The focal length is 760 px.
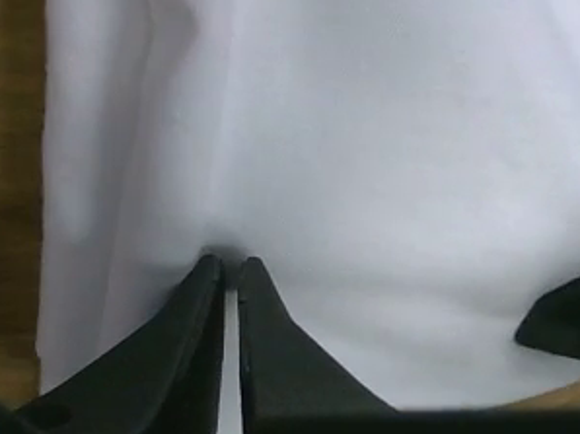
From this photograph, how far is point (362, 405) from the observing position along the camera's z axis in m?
0.08

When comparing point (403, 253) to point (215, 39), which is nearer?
point (215, 39)

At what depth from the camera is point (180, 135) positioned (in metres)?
0.14

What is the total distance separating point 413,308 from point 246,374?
0.10 metres

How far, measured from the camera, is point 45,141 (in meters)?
0.13

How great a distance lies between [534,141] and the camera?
0.17 metres

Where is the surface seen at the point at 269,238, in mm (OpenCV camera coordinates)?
(-4, 4, 157)

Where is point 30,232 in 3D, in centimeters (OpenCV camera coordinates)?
(-4.7, 0.3, 13.7)

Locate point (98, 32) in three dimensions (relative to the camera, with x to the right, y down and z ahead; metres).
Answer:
(-0.032, -0.031, 0.126)

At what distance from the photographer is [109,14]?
0.414ft

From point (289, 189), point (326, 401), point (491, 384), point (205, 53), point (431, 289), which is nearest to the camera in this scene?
point (326, 401)

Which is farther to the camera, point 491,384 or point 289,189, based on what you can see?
point 491,384

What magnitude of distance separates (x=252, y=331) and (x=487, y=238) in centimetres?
9.1

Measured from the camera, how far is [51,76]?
0.13 m

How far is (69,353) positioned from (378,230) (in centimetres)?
6.9

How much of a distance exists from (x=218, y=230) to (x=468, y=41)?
0.07 meters

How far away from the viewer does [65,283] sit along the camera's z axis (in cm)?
14.1

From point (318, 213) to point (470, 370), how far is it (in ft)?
0.22

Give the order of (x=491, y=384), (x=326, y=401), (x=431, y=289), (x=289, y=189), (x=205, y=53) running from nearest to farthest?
(x=326, y=401)
(x=205, y=53)
(x=289, y=189)
(x=431, y=289)
(x=491, y=384)

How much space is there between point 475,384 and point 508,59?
0.275 feet

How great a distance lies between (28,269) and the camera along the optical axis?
14.0 centimetres

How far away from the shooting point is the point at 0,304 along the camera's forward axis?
14.0 cm

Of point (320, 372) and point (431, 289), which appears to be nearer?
point (320, 372)
